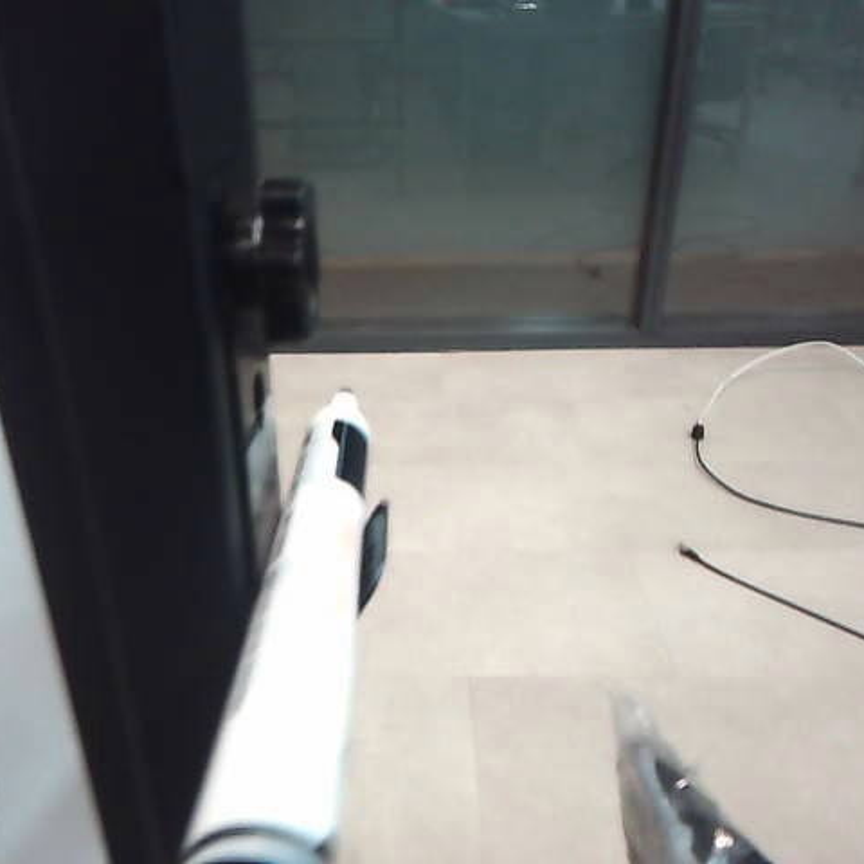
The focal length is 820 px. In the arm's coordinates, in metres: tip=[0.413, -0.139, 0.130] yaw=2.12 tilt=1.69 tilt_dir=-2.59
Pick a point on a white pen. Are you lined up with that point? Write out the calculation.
White pen: pixel (301, 630)
Where the gripper would land if lowered vertically: (299, 747)
Error right in the image ≈ -0.001 m
Error up in the image ≈ 0.019 m
Image right, in the arm's axes = (cos(yaw), sin(yaw)) = (cos(2.12), sin(2.12)) = (-0.522, 0.853)
Image up, in the arm's axes = (-sin(yaw), cos(yaw)) = (-0.853, -0.522)
Move = error right * image right + error up * image up = -0.001 * (-0.522, 0.853) + 0.019 * (-0.853, -0.522) = (-0.016, -0.011) m
Target = tip + move = (0.413, -0.139) + (-0.016, -0.011) = (0.397, -0.150) m
Distance to move = sqrt((-0.016)^2 + (-0.011)^2) = 0.019 m
Lined up (within 0.02 m)? 0.019 < 0.02, so yes
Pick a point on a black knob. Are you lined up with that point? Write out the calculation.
Black knob: pixel (274, 252)
Where the gripper would land if lowered vertically: (299, 747)
Error right in the image ≈ -0.004 m
Error up in the image ≈ 0.037 m
Image right, in the arm's axes = (cos(yaw), sin(yaw)) = (cos(2.12), sin(2.12)) = (-0.522, 0.853)
Image up, in the arm's axes = (-sin(yaw), cos(yaw)) = (-0.853, -0.522)
Move = error right * image right + error up * image up = -0.004 * (-0.522, 0.853) + 0.037 * (-0.853, -0.522) = (-0.029, -0.023) m
Target = tip + move = (0.413, -0.139) + (-0.029, -0.023) = (0.384, -0.162) m
Distance to move = sqrt((-0.029)^2 + (-0.023)^2) = 0.037 m
Lined up (within 0.02 m)? 0.037 >= 0.02, so no
